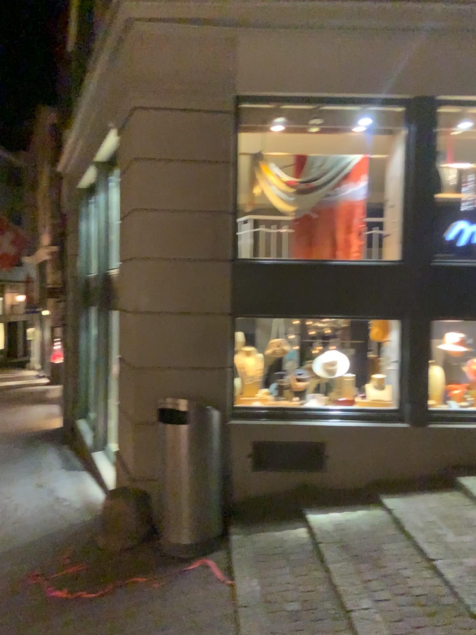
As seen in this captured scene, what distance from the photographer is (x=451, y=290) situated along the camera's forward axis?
15.2ft

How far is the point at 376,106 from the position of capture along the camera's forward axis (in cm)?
458

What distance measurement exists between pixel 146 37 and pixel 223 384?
3.01m

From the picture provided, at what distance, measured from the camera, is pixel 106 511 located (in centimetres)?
437

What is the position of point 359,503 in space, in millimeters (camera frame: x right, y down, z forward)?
(1013, 1596, 4359)

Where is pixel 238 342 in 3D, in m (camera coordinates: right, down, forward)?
(0.01, 0.29, 4.76)

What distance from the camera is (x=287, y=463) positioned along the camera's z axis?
15.1 ft

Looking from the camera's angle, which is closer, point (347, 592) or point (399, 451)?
point (347, 592)

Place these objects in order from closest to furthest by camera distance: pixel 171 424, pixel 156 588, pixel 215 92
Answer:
pixel 156 588, pixel 171 424, pixel 215 92

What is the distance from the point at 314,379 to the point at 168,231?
6.30 ft

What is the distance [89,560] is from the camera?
397 centimetres

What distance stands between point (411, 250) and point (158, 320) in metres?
2.29

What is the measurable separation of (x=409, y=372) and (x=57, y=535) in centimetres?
338

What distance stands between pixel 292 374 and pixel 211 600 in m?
2.17

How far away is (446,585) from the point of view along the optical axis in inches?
119

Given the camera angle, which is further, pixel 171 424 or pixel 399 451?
pixel 399 451

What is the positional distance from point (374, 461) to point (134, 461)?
2114 mm

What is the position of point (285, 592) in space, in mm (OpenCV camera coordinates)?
(292, 1710, 3193)

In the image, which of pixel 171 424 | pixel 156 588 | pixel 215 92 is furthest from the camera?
pixel 215 92

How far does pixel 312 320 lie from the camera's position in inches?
186

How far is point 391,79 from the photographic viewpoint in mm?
4527

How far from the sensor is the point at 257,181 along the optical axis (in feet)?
16.0
